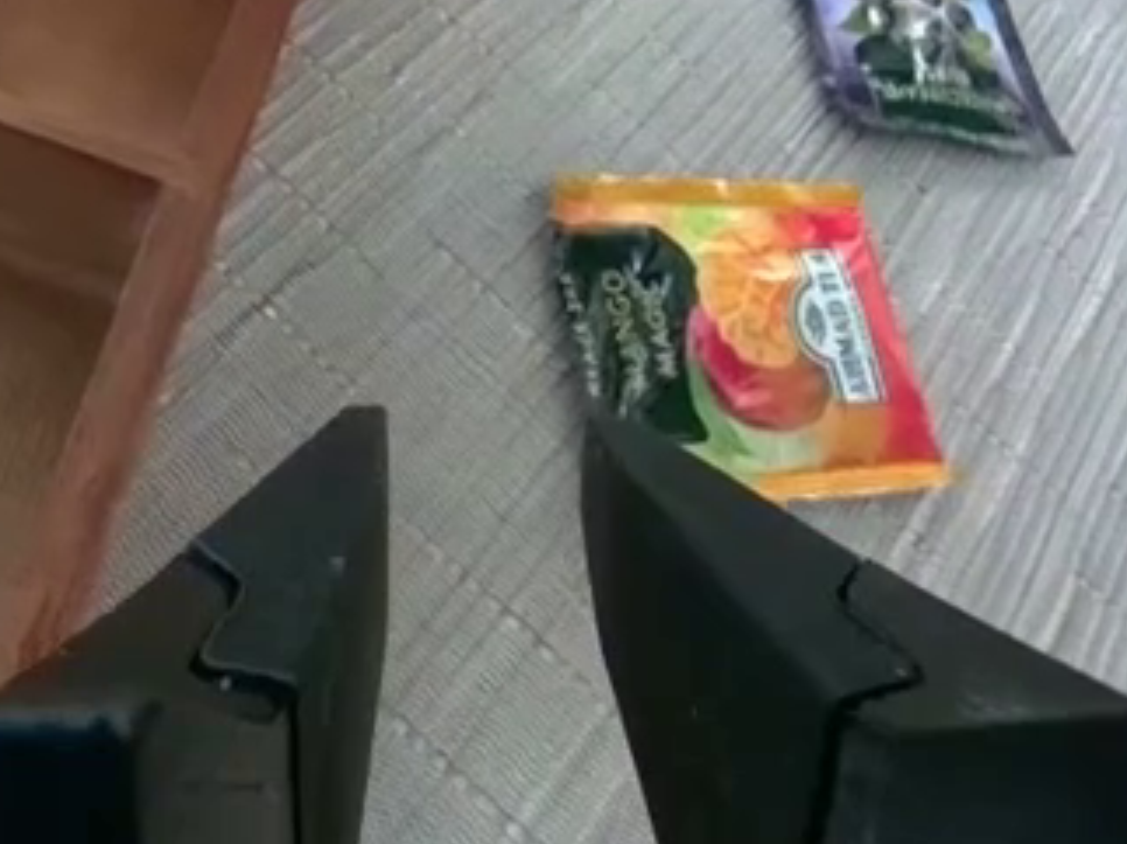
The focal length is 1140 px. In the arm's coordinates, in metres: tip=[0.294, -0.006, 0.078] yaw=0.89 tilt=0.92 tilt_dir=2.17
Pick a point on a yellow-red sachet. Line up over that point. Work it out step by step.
Yellow-red sachet: pixel (747, 337)
Going straight down, the gripper lands at: (306, 623)
Gap right in the picture ≈ 0.081 m
Gap up in the picture ≈ 0.056 m
Picture right, in the arm's axes = (cos(yaw), sin(yaw)) = (cos(0.89), sin(0.89)) = (0.629, 0.777)
Picture up, in the arm's axes = (-sin(yaw), cos(yaw)) = (-0.777, 0.629)
Move = gap right × picture right + gap up × picture up = 0.081 × (0.629, 0.777) + 0.056 × (-0.777, 0.629) = (0.007, 0.098) m
New position = tip + move = (0.294, -0.006) + (0.007, 0.098) = (0.301, 0.092) m
Length of the move = √(0.007² + 0.098²) = 0.098 m
Lined up to begin with (within 0.02 m)? 0.098 ≥ 0.02, so no
